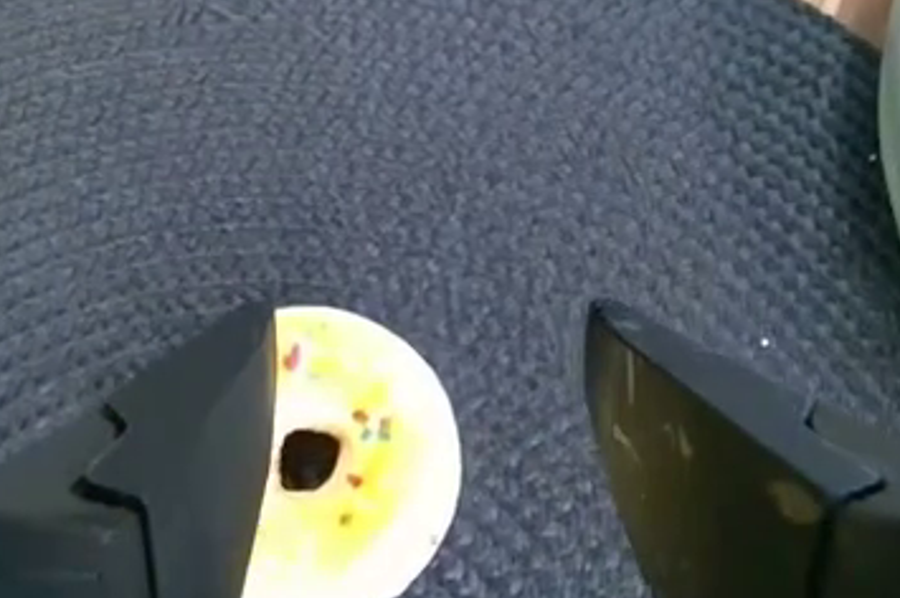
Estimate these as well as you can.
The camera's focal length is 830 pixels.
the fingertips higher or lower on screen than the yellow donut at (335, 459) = higher
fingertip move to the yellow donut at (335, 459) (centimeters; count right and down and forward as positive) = -1.4, 3.0, 1.1
